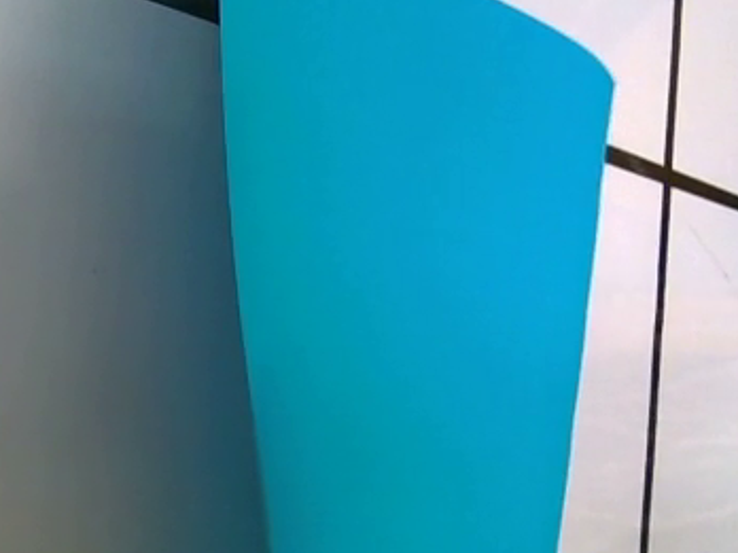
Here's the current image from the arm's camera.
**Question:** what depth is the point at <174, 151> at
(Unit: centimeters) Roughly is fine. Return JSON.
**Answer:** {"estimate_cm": 11}

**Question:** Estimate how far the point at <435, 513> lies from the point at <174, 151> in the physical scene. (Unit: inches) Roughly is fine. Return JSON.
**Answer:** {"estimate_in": 3}

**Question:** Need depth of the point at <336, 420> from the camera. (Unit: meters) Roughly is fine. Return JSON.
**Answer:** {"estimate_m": 0.12}

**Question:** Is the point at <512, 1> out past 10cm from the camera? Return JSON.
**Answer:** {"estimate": true}

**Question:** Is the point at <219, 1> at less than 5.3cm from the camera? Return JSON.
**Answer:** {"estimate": false}

